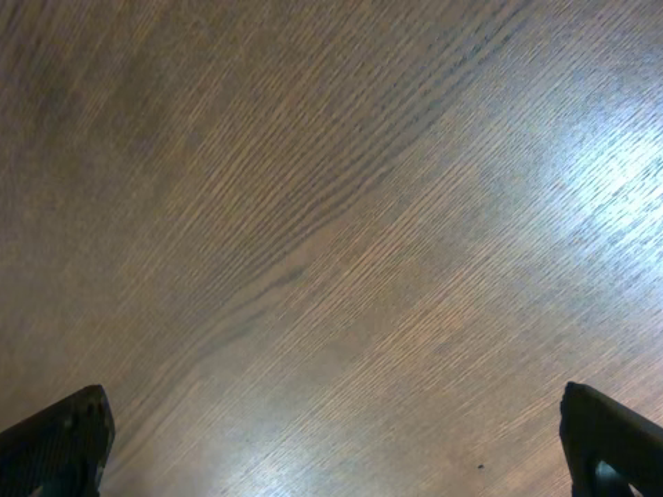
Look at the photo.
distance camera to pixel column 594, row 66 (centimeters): 21.5
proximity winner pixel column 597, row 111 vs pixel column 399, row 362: pixel column 597, row 111
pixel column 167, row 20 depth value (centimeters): 20.7
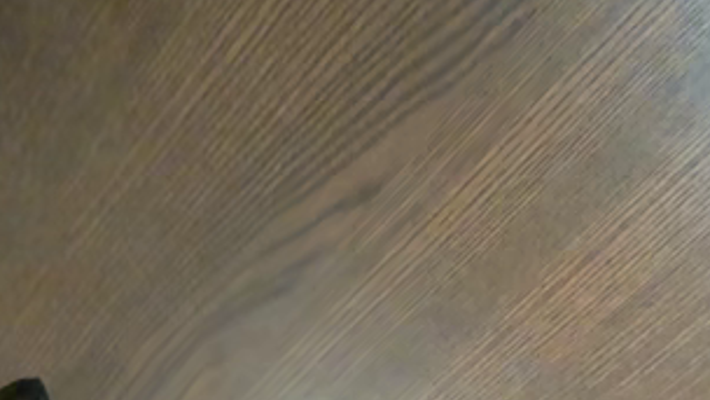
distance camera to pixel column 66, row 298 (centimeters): 29.6
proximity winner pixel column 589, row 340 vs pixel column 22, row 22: pixel column 22, row 22
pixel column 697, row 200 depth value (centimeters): 25.2
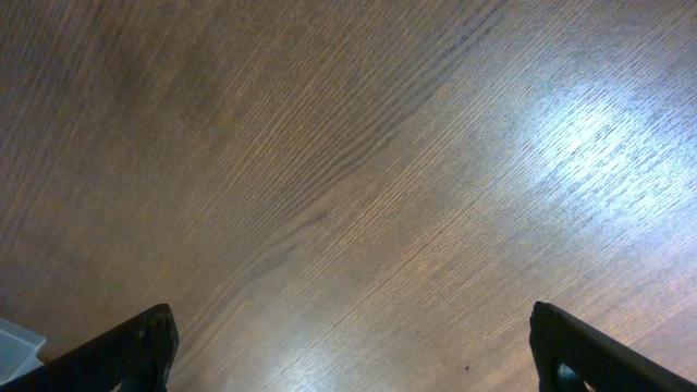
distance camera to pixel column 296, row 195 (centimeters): 25.5
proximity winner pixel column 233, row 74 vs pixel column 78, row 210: pixel column 233, row 74
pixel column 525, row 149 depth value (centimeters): 23.9
